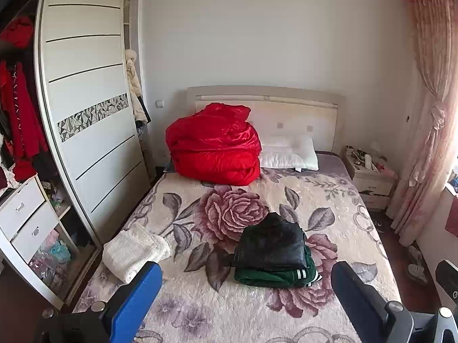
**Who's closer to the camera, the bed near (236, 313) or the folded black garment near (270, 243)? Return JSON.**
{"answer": "bed"}

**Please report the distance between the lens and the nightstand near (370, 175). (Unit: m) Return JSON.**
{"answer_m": 1.738}

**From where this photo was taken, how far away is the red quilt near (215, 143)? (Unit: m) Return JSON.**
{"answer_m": 1.208}

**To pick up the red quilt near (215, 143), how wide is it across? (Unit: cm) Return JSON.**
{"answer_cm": 64.4}

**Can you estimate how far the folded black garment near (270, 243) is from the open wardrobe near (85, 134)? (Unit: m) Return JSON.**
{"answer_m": 1.542}

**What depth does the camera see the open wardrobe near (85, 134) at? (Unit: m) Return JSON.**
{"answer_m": 1.214}

